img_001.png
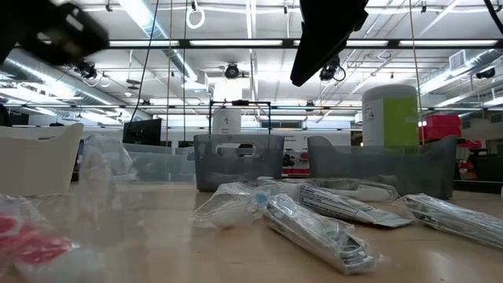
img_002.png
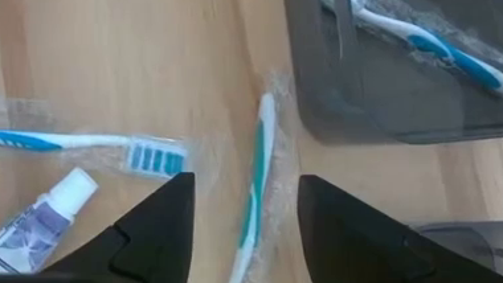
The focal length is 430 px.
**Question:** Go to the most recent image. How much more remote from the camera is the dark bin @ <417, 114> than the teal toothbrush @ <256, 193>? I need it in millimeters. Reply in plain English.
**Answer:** It's 40 mm farther away.

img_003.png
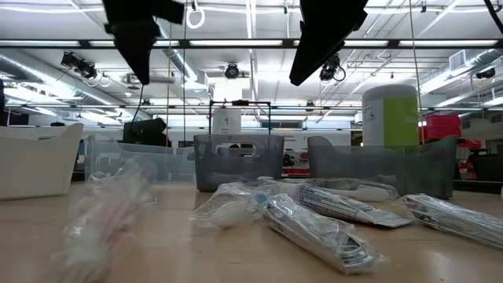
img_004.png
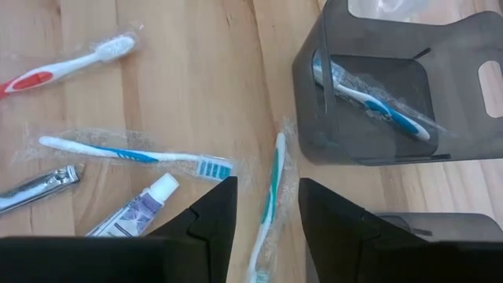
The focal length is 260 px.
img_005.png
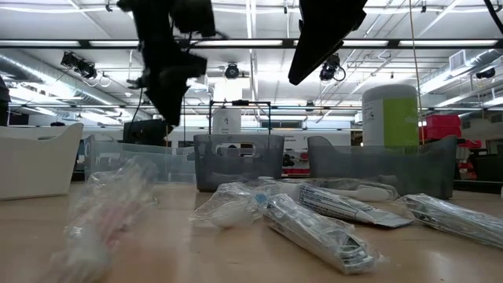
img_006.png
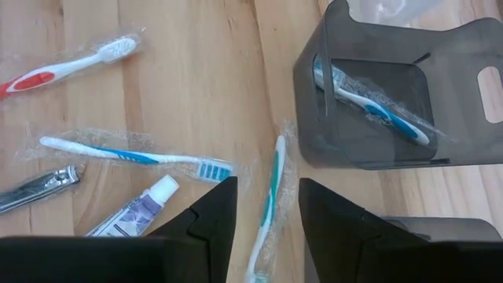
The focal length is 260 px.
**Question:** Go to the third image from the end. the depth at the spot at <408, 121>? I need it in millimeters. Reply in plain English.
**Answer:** It's roughly 277 mm from the lens.

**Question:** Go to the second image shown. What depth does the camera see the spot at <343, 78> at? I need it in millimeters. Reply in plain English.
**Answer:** That's 200 mm.

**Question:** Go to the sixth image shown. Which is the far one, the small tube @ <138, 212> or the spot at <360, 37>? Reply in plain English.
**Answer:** That would be the spot at <360, 37>.

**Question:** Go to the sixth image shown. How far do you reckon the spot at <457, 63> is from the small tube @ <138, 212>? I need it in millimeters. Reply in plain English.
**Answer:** Roughly 359 mm.

